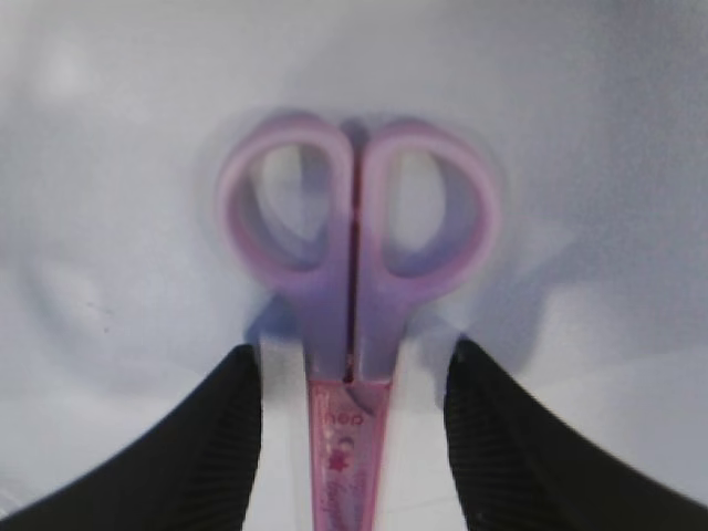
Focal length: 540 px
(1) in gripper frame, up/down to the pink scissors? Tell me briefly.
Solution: That's 17 mm up, gripper frame.
